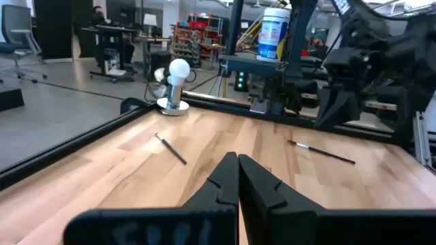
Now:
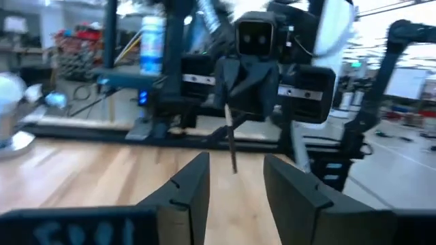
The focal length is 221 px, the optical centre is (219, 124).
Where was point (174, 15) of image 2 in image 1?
[305, 8]
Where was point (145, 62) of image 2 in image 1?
[262, 50]
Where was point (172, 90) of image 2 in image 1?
[294, 74]
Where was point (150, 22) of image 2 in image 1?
[270, 13]
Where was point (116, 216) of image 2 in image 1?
on the gripper
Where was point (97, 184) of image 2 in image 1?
[236, 141]
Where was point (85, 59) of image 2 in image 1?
[194, 46]
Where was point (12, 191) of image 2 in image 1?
[188, 135]
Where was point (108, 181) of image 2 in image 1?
[243, 140]
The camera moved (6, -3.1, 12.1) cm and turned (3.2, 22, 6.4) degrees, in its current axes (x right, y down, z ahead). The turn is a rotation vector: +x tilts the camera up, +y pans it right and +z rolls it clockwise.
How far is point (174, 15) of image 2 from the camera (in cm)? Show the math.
Match in image 1: (305, 8)
Lens distortion: small
With the camera's turn undone = (305, 8) rotated by (-3.2, -22, -6.4) degrees = (204, 26)
Parallax in x = 204 - 174 = 30 px
Pixels from centre = 204 - 219 = -15 px
Depth = (focal length · move right - pixels from centre · move ahead) / parallax = (221 · 6 - (-15) · 12.1) / 30 = (1326 - (-181.5)) / 30 = 1507.5 / 30 = 50.2 cm
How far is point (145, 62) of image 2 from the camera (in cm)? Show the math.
Match in image 1: (262, 50)
Lens distortion: small
With the camera's turn undone = (262, 50) rotated by (-3.2, -22, -6.4) degrees = (168, 64)
Parallax in x = 168 - 145 = 23 px
Pixels from centre = 168 - 219 = -51 px
Depth = (focal length · move right - pixels from centre · move ahead) / parallax = (221 · 6 - (-51) · 12.1) / 23 = (1326 - (-617.1)) / 23 = 1943.1 / 23 = 84.5 cm
